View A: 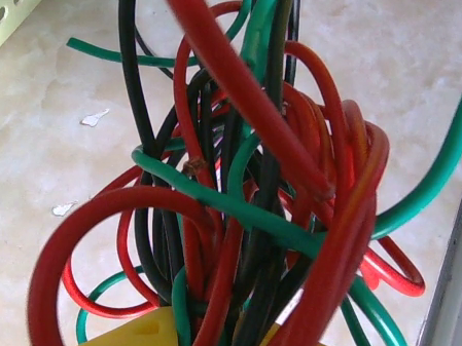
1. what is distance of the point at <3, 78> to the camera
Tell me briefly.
That's 0.203 m.
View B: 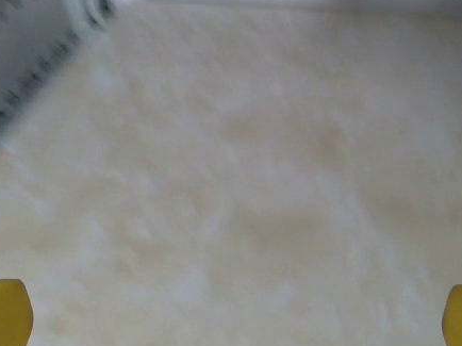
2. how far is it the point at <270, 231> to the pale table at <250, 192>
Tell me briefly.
They're about 0.031 m apart.
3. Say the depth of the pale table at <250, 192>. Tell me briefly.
0.264 m.
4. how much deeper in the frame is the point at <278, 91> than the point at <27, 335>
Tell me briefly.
0.230 m behind.
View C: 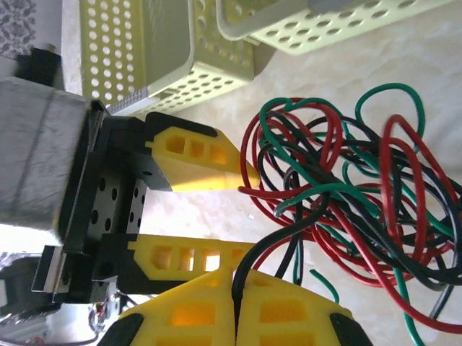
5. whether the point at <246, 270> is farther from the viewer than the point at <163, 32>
No
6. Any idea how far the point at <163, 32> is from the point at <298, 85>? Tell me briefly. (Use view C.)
My estimate is 0.219 m.
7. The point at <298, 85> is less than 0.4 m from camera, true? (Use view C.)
Yes
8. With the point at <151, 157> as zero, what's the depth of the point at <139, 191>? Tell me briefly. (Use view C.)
0.036 m farther.
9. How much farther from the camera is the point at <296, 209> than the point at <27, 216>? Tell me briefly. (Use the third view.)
Something like 0.059 m.
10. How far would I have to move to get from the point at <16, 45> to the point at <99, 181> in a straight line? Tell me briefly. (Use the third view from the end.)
Approximately 0.090 m.
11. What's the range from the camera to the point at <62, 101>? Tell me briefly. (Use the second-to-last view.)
0.342 m.
